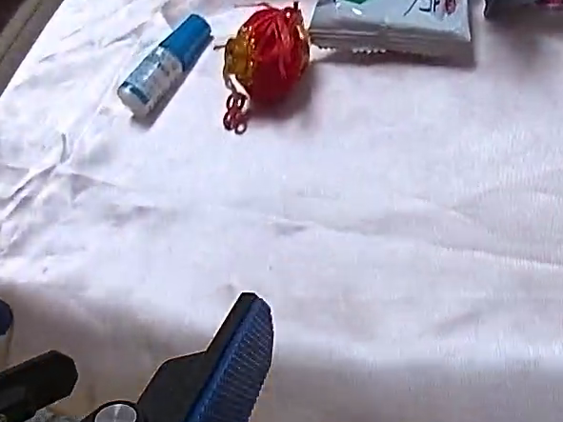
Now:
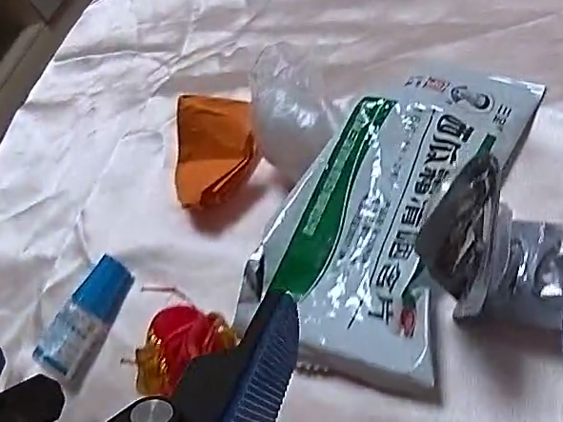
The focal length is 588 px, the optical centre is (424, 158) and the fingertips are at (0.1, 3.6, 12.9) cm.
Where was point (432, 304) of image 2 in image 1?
out of view
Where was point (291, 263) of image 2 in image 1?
out of view
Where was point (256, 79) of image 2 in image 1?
out of view
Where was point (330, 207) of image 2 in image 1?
out of view
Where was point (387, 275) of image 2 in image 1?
out of view
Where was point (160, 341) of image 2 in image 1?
[251, 31]
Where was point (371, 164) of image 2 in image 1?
out of view
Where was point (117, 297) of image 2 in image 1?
[197, 49]
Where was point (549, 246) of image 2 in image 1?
out of view
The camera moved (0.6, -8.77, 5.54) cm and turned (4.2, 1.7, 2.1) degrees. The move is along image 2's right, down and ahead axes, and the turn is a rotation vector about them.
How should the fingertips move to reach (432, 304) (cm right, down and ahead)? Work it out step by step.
Match in image 1: out of view, so can't triangulate
Estimated depth ~ 16.7 cm
Right of the camera = (x - centre x) * depth / focal length = (432 - 424) * 16.7 / 588 = 0.2 cm
Down from the camera = (y - centre y) * depth / focal length = (304 - 158) * 16.7 / 588 = 4.1 cm
From the fingertips = (right, down, depth) - fingertips = (0.2, 4.1, 16.7) - (0.1, 3.6, 12.9) = (0.1, 0.5, 3.8) cm
Between the fingers? no
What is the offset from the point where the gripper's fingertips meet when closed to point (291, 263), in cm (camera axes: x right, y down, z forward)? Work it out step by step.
Match in image 1: out of view, so can't triangulate
Estimated depth ~ 17.7 cm
Right of the camera = (x - centre x) * depth / focal length = (291 - 424) * 17.7 / 588 = -4.0 cm
Down from the camera = (y - centre y) * depth / focal length = (263 - 158) * 17.7 / 588 = 3.2 cm
From the fingertips = (right, down, depth) - fingertips = (-4.0, 3.2, 17.7) - (0.1, 3.6, 12.9) = (-4.1, -0.4, 4.8) cm
Between the fingers? no
